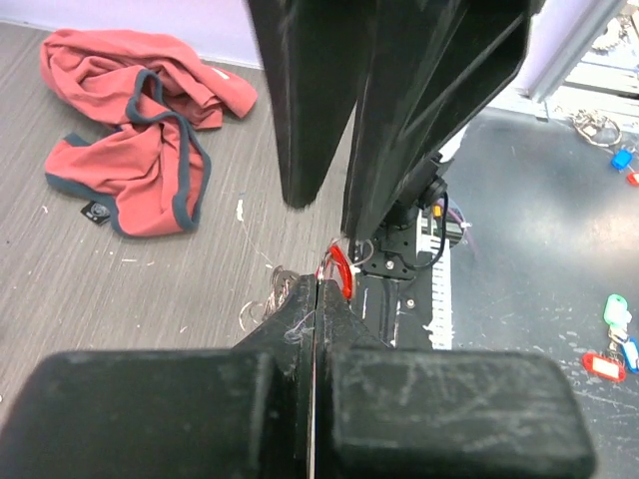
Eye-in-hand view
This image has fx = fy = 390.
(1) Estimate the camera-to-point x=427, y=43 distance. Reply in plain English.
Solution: The depth is 3.3 in.
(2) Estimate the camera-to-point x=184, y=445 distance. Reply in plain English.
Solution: The depth is 1.2 in.
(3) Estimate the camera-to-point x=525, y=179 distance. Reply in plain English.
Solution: The depth is 23.6 in.
